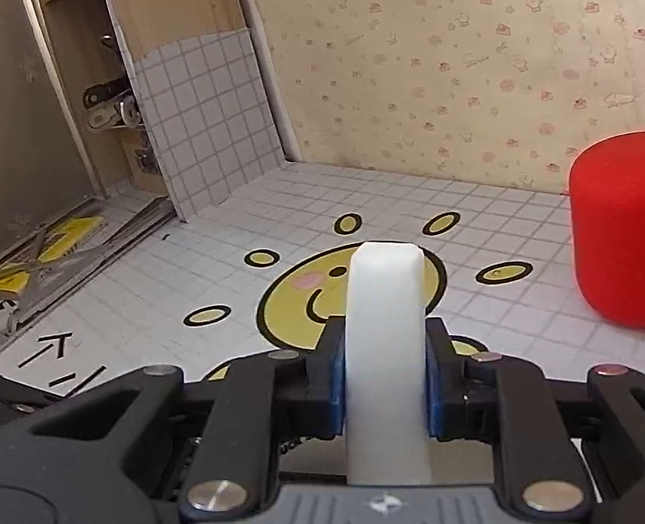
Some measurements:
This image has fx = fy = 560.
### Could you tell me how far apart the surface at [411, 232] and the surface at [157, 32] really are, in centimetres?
The surface at [157, 32] lies at a distance from the surface at [411, 232] of about 29.5 cm.

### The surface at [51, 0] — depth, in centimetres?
The image puts the surface at [51, 0] at a depth of 56.2 cm.

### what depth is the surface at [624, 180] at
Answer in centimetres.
The distance between the lens and the surface at [624, 180] is 22.7 cm.

